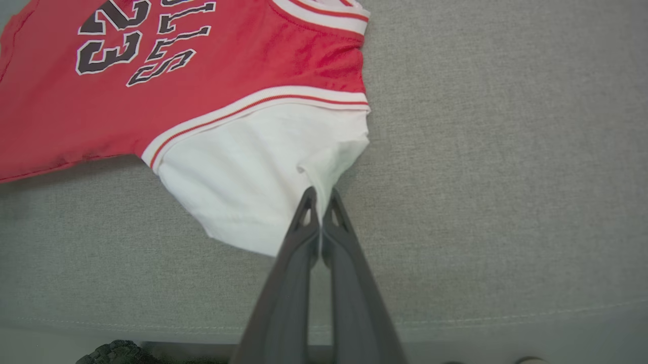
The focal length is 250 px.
At what distance from the camera does the spot at pixel (566, 333) appear in centimeters? Leave out the unit.
=> 15.9
How far from the camera would you say the spot at pixel (376, 123) is in centimeters? Leave out the unit.
=> 18.7
How far into the scene is the spot at pixel (117, 336), counting from the camera in centimeters? Leave out the unit.
=> 19.6
From the camera's viewpoint, is the spot at pixel (184, 150) closer in than the spot at pixel (115, 50)?
=> Yes.
What depth would a depth sensor at the camera report for the spot at pixel (580, 90) in centimeters? Leave out the unit.
=> 17.4
How distant is the spot at pixel (184, 150) from the spot at pixel (376, 123) in centimeters? Leave out the unit.
=> 13.1
